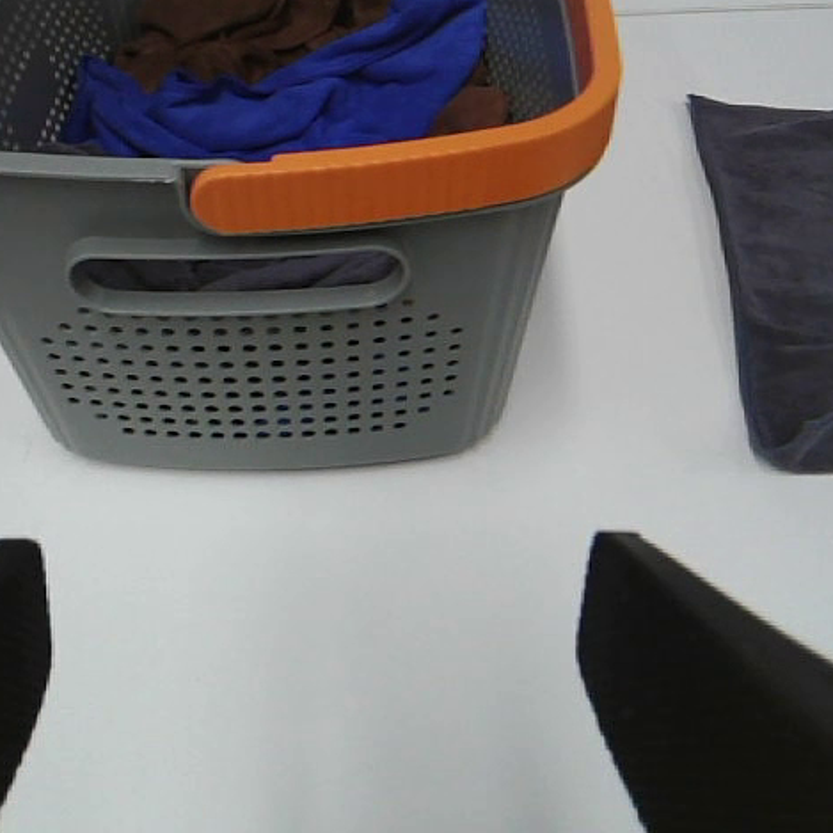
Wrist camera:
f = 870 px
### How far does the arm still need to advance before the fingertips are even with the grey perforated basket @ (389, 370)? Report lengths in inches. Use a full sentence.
Looking down the gripper's axis, the fingertips are behind the grey perforated basket @ (389, 370) by 9.1 in.

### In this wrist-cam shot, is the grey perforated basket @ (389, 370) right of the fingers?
yep

